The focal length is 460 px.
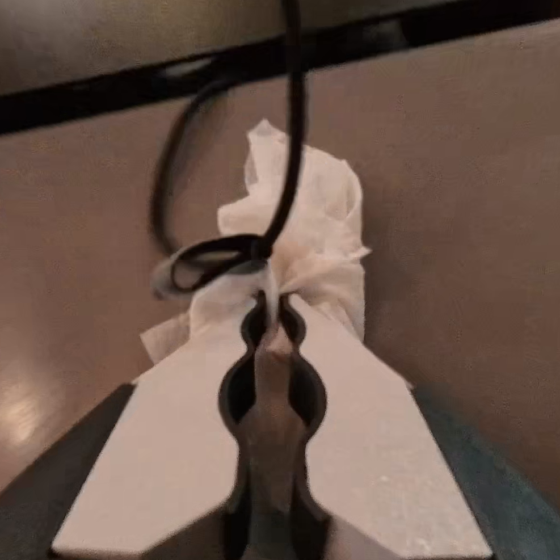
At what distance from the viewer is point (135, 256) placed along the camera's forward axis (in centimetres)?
16.6

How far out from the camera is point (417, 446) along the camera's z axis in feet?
0.26

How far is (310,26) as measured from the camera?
0.657 feet

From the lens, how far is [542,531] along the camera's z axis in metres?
0.06

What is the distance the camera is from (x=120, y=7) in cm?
21.0

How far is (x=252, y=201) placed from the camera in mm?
159

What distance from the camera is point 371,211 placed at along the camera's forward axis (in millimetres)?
168
